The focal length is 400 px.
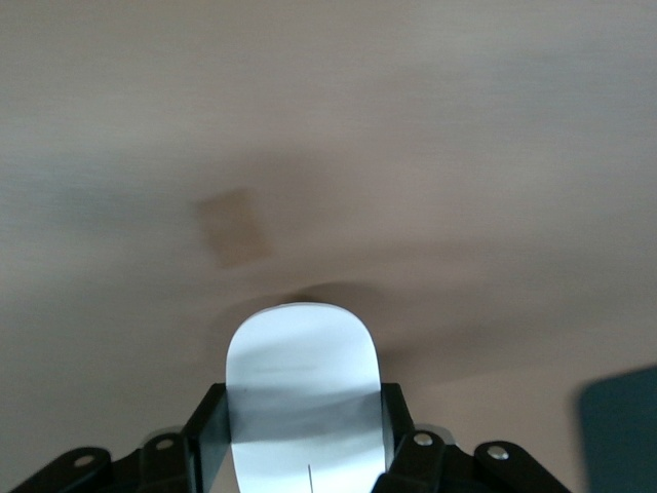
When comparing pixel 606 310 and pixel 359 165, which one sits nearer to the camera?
pixel 359 165

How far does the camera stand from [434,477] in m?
0.096

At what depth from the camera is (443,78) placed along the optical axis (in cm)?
14.5

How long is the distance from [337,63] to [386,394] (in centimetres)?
12.1

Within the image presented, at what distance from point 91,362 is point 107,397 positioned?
0.74 inches

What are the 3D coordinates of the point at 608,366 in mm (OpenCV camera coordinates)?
(128, 53, 182)

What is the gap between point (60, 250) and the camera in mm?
159

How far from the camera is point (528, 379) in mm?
183

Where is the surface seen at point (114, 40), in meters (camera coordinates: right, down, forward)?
(-0.076, -0.074, 0.138)

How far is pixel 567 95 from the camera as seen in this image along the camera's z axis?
148 millimetres

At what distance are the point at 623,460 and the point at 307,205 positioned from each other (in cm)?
20.2

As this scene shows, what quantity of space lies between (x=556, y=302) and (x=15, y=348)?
0.235 m

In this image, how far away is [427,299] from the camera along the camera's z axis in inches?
6.69

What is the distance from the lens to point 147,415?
181 millimetres

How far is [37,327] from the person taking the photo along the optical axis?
168mm

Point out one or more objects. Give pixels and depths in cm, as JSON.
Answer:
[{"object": "mouse", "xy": [304, 395], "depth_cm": 15.2}]

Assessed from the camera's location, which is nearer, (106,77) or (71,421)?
(106,77)

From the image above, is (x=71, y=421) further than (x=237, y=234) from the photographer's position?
Yes
